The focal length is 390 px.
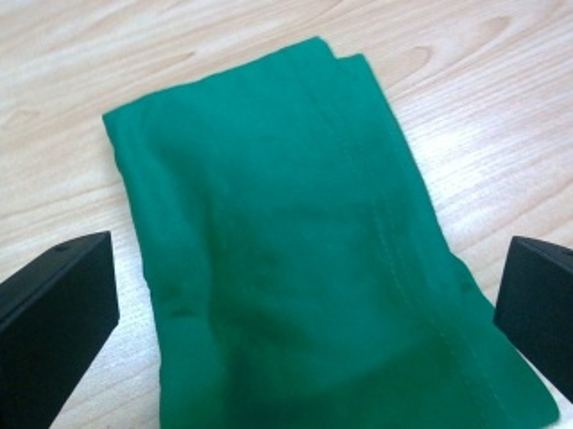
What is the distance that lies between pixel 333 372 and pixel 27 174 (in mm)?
177

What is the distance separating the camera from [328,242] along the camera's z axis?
0.122m

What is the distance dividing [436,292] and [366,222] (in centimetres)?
3.0

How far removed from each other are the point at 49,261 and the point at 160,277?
0.073 meters

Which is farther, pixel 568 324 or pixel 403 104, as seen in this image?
pixel 403 104

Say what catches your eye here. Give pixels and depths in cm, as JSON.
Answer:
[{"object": "folded green cloth", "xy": [308, 269], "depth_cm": 11.8}]

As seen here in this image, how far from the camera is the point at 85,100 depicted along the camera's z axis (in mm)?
209

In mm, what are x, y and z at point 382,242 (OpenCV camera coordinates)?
(31, 9, 127)

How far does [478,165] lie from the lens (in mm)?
175

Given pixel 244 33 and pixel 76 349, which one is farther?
pixel 244 33

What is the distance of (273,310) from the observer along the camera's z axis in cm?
11.7

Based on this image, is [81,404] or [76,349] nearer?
[76,349]

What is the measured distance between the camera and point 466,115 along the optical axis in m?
0.188

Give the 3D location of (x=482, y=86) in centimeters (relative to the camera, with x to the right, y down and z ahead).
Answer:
(9.6, -6.3, 19.6)

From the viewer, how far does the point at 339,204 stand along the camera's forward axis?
0.129 metres

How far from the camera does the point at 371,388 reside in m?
0.102

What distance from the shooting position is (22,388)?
0.190ft

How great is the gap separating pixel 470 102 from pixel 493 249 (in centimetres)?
7.7
